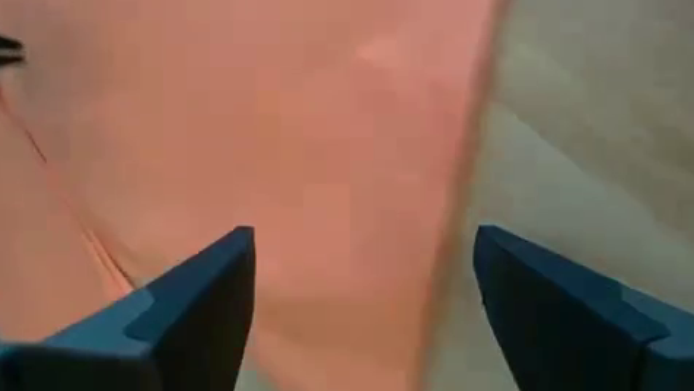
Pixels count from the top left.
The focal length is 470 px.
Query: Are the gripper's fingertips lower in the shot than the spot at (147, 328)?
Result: No
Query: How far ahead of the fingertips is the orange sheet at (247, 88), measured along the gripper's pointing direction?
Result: Around 5.5 cm
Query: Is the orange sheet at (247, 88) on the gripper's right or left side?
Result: Left
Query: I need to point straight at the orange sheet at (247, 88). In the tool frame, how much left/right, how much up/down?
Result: Left: 3.6 cm, up: 2.7 cm
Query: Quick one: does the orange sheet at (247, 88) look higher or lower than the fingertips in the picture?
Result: Higher
